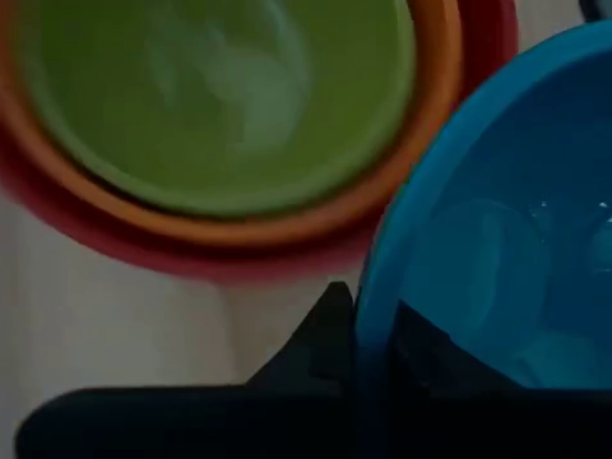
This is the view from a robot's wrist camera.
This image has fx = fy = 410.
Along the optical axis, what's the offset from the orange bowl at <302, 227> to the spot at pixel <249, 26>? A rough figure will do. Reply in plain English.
Roughly 6 cm.
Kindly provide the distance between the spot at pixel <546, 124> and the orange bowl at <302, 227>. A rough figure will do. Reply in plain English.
I'd say 9 cm.
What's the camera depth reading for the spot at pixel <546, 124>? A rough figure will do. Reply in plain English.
Somewhere near 12 cm.
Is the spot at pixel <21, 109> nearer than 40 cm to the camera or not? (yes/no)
yes
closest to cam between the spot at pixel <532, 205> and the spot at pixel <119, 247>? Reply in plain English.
That would be the spot at pixel <532, 205>.
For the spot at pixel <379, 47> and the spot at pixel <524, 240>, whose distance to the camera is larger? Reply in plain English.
It's the spot at pixel <379, 47>.
